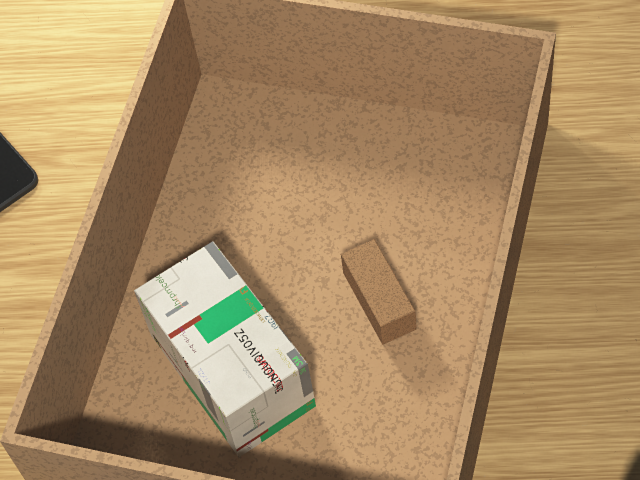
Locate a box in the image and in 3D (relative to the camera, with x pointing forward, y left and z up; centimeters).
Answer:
(226, 348), at (109.5, 6.6, -7.6)

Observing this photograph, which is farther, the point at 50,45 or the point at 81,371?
the point at 50,45

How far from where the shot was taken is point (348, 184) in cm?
124.4

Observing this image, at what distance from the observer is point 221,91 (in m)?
1.30

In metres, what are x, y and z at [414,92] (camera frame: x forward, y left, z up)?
(1.257, -0.076, 0.119)

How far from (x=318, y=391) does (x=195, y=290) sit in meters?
0.12

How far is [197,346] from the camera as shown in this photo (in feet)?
3.60

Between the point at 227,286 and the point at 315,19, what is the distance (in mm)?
230

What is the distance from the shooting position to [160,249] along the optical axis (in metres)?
1.23

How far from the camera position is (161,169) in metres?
1.25

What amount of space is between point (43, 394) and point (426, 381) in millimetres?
281

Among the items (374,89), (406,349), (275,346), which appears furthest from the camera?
(374,89)

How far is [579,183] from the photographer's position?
4.040 feet

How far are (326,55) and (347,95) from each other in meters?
0.05

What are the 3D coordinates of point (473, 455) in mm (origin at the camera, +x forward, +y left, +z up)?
(1082, -107, -150)

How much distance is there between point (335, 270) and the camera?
1.21 meters

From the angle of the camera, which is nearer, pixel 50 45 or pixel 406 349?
pixel 406 349

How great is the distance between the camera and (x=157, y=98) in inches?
47.39
